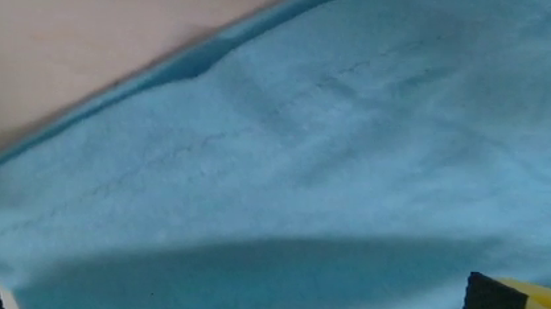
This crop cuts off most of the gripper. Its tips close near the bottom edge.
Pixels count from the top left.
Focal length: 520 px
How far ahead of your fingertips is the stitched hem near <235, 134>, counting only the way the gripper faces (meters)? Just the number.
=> 0.026
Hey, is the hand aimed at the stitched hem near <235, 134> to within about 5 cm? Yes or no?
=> Yes
